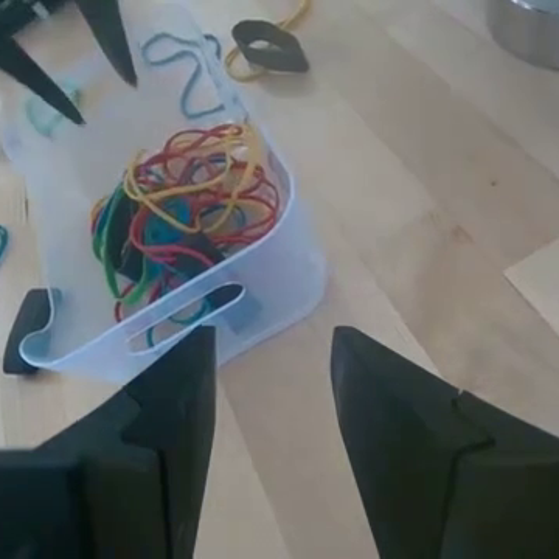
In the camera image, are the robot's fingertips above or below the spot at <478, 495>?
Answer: above
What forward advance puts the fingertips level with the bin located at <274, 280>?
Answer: roughly 10.7 cm
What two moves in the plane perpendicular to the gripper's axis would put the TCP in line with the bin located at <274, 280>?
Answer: 1.1 cm right and 2.1 cm down
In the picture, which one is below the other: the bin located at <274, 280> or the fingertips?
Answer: the fingertips
